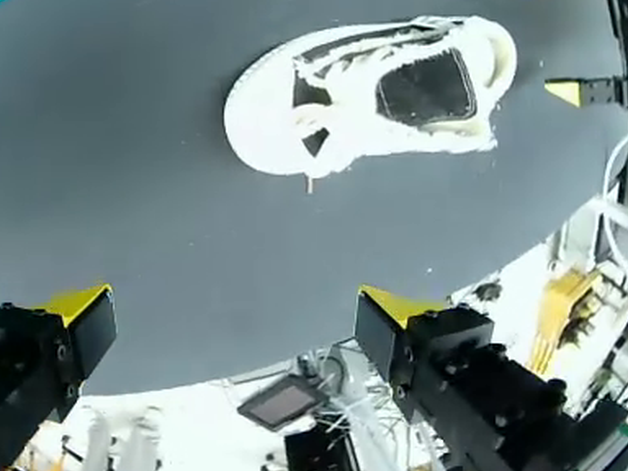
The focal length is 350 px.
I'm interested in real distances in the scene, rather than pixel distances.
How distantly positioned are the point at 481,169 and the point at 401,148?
18.7 cm

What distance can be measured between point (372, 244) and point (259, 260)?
0.113 metres

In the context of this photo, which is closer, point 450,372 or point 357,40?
point 450,372

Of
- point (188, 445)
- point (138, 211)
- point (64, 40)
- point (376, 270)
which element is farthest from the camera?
point (188, 445)

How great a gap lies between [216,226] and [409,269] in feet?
0.698

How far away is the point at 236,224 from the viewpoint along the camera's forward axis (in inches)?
11.82

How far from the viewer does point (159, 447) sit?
1.681 m

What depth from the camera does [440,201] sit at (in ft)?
1.135

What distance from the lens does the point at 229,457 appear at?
186.0cm

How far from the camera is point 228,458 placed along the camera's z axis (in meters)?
1.869

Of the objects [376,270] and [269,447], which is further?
[269,447]

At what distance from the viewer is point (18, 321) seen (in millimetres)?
59

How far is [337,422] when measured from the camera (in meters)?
1.154

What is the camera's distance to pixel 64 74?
7.97 inches

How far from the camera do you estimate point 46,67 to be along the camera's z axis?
195 mm

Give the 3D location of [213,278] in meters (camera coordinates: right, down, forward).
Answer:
(-0.094, 0.043, 0.320)

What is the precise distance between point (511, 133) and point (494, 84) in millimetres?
100

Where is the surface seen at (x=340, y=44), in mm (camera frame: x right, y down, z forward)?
(24, -130, 215)

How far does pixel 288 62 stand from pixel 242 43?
0.172 ft

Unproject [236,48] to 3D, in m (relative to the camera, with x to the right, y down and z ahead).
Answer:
(-0.056, -0.143, 0.233)

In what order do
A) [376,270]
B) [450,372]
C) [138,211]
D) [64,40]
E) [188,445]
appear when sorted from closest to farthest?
[450,372]
[64,40]
[138,211]
[376,270]
[188,445]

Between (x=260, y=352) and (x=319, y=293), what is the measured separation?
0.330 feet

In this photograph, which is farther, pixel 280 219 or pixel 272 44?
pixel 280 219
